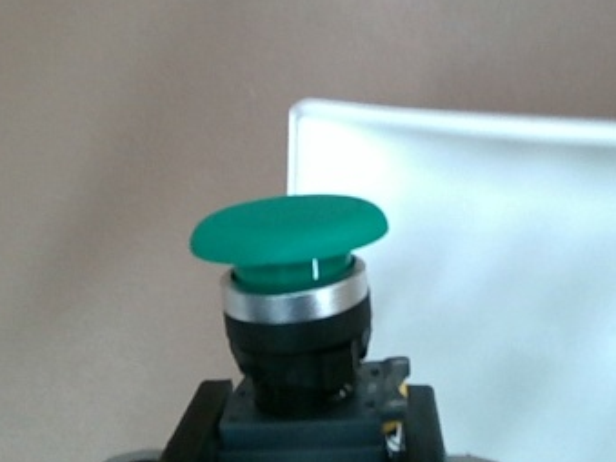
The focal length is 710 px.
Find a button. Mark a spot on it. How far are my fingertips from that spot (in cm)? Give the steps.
Where the fingertips would meet: pixel (319, 426), depth ≈ 16.4 cm
Button: pixel (289, 231), depth ≈ 13.2 cm
Forward = object depth - fingertip depth = 13.2 - 16.4 = -3.2 cm
Right of the fingertips ≈ -0.4 cm
Down from the fingertips ≈ -4.8 cm
Distance = sqrt(forward^2 + right^2 + down^2) = sqrt((-3.2)^2 + (-0.4)^2 + (-4.8)^2) = 5.8 cm
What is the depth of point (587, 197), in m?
0.285
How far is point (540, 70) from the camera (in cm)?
34.4
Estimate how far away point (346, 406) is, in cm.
13.5
